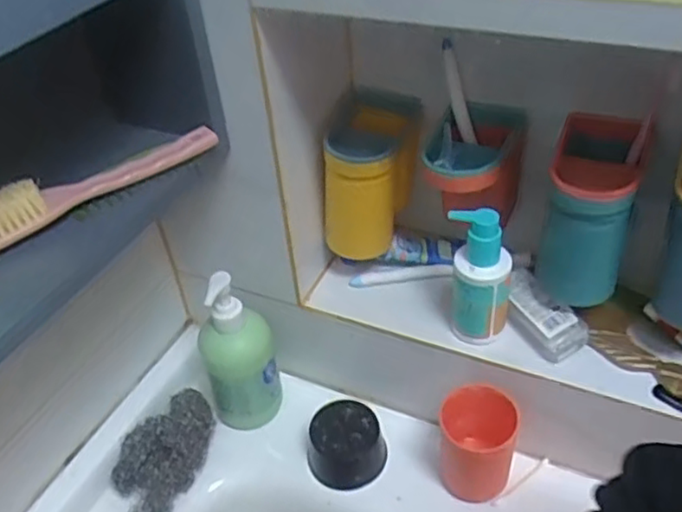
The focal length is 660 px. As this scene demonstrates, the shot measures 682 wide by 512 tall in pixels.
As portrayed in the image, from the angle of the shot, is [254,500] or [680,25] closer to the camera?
[680,25]

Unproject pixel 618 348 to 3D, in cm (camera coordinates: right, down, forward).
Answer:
(24.1, 8.1, 57.8)

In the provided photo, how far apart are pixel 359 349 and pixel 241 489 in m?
0.177

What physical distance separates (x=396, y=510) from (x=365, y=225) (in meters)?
0.267

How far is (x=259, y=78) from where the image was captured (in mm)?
510

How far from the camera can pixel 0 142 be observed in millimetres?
580

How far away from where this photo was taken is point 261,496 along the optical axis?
645mm

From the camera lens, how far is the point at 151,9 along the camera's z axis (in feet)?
1.607

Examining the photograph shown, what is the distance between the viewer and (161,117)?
0.554 m

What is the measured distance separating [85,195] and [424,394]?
15.65 inches

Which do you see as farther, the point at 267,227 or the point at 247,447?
the point at 247,447

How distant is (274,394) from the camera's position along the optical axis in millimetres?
663

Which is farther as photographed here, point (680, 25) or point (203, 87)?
point (203, 87)

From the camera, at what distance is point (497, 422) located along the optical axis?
0.610 metres

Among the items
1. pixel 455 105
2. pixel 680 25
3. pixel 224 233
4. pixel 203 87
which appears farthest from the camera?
pixel 224 233

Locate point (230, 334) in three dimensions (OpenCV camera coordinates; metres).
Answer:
(-0.104, 0.074, 0.624)

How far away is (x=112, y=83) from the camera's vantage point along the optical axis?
547 mm

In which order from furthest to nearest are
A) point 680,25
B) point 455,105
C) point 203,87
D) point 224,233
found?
point 224,233, point 455,105, point 203,87, point 680,25

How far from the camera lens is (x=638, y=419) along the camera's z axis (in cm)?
55.2

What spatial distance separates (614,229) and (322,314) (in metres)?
0.279

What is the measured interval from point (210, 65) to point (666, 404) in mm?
455

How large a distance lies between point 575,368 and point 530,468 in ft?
0.423

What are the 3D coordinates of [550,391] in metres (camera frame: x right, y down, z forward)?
(0.183, 0.118, 0.581)
